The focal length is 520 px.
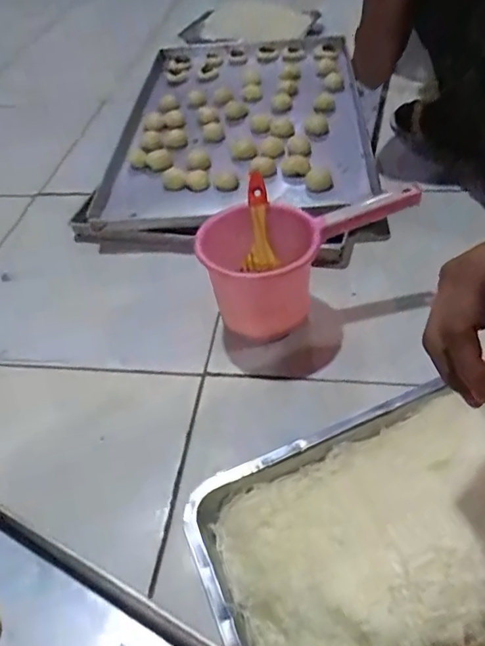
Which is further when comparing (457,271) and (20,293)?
(20,293)

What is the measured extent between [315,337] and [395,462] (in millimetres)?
199

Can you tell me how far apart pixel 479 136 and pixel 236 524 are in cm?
68.1

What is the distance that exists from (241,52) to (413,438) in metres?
1.013

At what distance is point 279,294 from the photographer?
0.565m

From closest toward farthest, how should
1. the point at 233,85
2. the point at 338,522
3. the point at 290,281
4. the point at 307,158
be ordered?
the point at 338,522 → the point at 290,281 → the point at 307,158 → the point at 233,85

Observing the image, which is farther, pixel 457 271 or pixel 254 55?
pixel 254 55

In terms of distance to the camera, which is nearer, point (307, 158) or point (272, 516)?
point (272, 516)

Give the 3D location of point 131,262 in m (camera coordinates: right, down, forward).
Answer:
(-0.165, -0.089, 0.764)

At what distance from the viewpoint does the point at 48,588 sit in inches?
14.97

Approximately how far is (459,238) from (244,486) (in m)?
0.639

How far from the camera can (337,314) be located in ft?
2.143

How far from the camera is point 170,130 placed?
98.7 cm

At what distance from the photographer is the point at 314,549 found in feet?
1.357

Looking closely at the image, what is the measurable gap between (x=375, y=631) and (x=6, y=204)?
102.9 cm

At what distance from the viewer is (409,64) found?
43.64 inches

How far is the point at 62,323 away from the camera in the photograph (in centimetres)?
69.5

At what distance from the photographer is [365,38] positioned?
0.769 meters

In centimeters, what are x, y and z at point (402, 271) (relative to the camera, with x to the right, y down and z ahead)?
(28.1, -9.1, 90.7)

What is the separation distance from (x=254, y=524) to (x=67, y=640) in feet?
0.549

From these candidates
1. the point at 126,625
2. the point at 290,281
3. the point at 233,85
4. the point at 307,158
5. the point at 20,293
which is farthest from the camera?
the point at 233,85

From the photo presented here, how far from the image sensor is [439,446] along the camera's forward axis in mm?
467

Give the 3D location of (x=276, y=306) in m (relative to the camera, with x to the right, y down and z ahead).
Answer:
(0.038, -0.018, 0.579)
